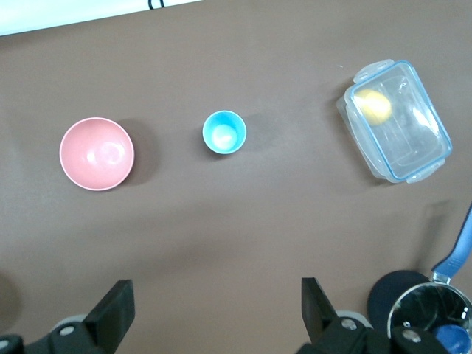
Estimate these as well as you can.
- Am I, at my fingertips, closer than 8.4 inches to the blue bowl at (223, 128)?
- No
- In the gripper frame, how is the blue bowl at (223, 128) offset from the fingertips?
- 0.5 inches to the left, 4.4 inches up, 16.9 inches forward
